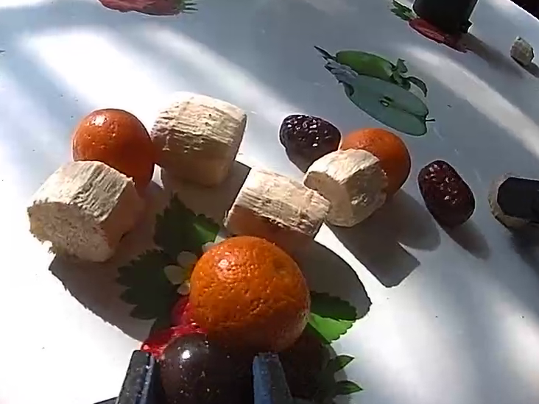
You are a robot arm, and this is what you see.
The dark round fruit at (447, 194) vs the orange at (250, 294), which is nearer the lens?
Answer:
orange
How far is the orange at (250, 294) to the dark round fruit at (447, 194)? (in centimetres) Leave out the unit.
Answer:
11.8
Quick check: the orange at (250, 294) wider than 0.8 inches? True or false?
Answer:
True.
